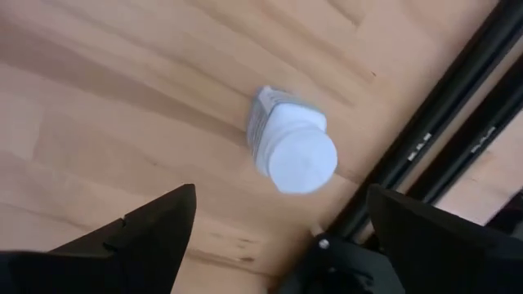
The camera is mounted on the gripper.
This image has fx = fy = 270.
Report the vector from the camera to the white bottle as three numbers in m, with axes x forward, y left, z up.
[0.146, -0.018, 0.000]
